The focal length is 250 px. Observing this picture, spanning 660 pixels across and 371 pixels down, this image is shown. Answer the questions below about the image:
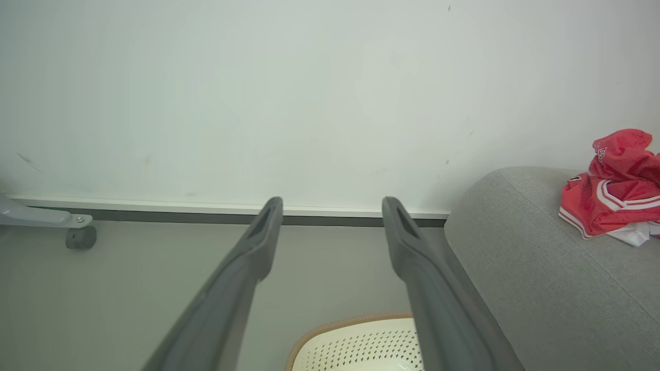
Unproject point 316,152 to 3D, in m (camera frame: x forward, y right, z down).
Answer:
(0.605, -0.035, -0.106)

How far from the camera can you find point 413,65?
20.32 inches

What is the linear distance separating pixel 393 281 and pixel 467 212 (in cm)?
25.3

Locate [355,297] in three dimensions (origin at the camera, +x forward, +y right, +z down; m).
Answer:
(0.599, 0.058, 0.246)

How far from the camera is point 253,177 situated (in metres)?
0.621

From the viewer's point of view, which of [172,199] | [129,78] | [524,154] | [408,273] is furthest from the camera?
[524,154]

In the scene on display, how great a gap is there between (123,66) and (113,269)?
0.428 m

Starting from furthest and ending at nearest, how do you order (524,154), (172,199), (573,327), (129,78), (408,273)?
1. (524,154)
2. (172,199)
3. (129,78)
4. (573,327)
5. (408,273)

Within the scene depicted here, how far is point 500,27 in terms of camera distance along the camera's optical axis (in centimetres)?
49.2

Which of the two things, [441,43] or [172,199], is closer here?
[441,43]

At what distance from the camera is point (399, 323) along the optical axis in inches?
17.31

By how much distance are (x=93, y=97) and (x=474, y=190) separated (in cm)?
83.0

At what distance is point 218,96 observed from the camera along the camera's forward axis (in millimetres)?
497

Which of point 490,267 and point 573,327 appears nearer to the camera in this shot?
point 573,327

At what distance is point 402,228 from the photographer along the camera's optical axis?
0.301 feet

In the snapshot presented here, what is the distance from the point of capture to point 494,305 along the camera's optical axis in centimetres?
49.4

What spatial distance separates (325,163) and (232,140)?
0.225 metres

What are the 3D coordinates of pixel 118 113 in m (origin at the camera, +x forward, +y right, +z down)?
(0.483, -0.431, -0.168)

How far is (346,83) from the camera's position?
1.702ft

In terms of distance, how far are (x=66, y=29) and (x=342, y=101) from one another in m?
0.510

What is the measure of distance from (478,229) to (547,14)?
1.561ft

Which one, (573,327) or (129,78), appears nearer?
(573,327)

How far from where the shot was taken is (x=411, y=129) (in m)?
0.605
